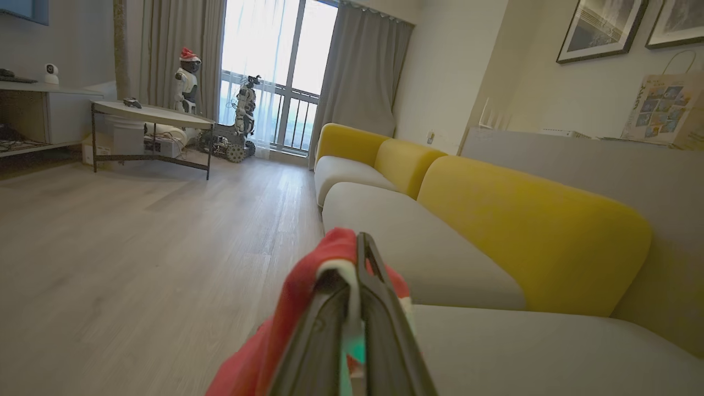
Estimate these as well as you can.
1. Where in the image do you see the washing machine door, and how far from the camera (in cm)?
No washing machine door in view, so I can't say.
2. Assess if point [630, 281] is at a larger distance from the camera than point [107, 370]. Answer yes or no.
Yes
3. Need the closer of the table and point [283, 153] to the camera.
The table
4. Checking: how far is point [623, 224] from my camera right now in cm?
Roughly 77.7 centimetres
